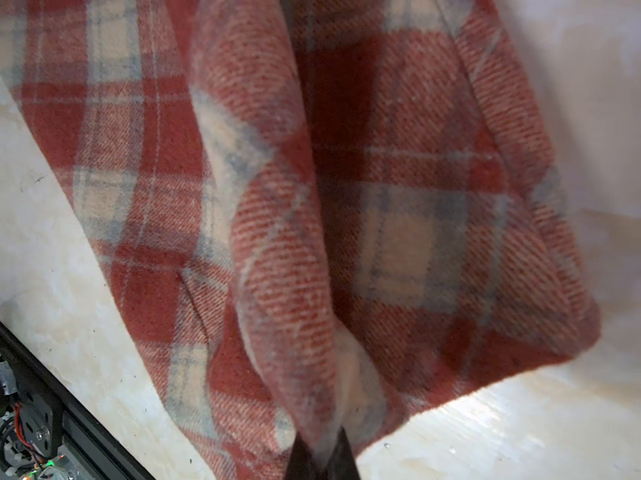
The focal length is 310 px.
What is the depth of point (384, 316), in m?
0.130
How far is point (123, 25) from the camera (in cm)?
18.0
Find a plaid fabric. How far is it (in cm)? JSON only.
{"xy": [413, 236], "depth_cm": 12.3}
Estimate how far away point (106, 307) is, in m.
0.264
